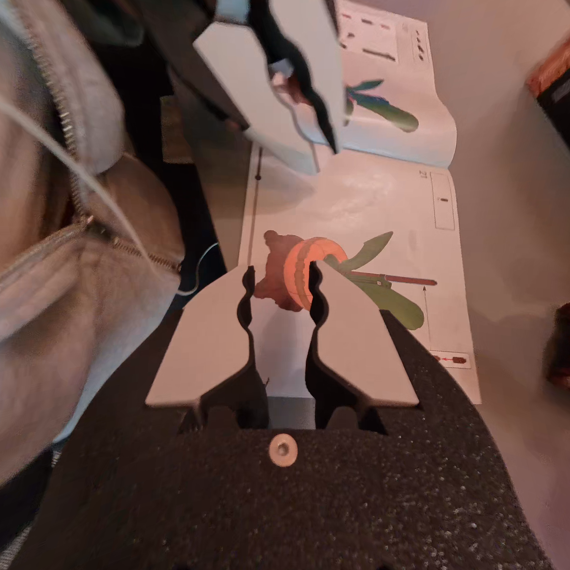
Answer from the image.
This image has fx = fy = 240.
Question: Please tell me whether the grey zippered jacket sleeve @ (61, 246) or the surface at (532, 367) is farther from the camera.
Answer: the surface at (532, 367)

Question: What is the distance between the camera and the surface at (239, 308)?
Answer: 93 mm

Question: Is the surface at (72, 33) farther from the camera than the surface at (406, 177), or is it the other way around?
Answer: the surface at (406, 177)

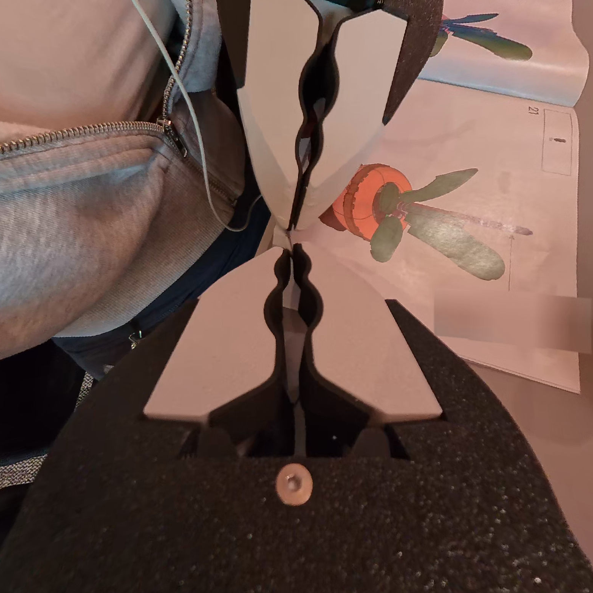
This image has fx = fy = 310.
Question: Please tell me whether the surface at (32, 450) or the surface at (580, 23) is farther from the camera.
Answer: the surface at (32, 450)

Question: What is the distance between the camera and the surface at (547, 373)?
Answer: 157 mm

Question: Is the surface at (138, 125) farther from the camera than the surface at (228, 253), or is it the other way around?
Answer: the surface at (228, 253)

